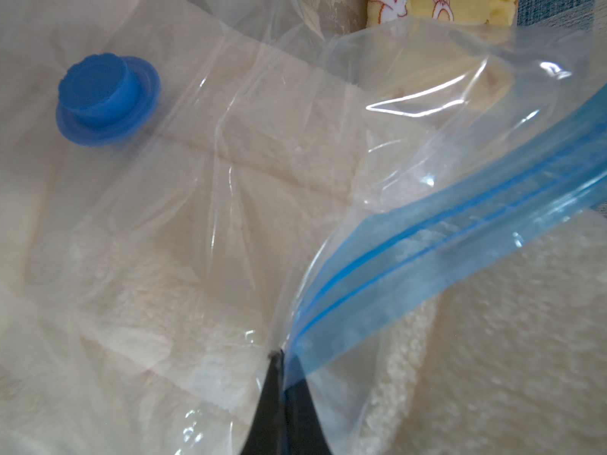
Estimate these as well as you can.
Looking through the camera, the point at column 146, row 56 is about 6.6 in away.
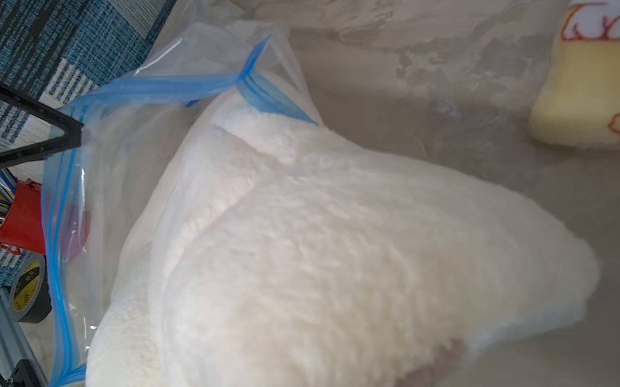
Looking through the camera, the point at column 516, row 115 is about 11.2 in away.
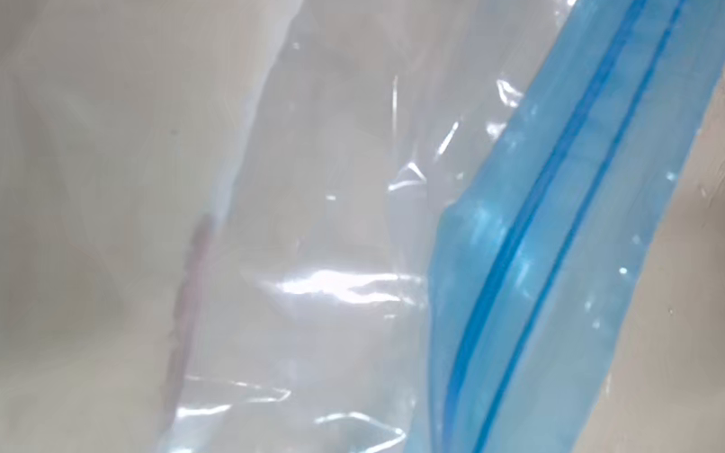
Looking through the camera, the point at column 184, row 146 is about 6.7 in away.
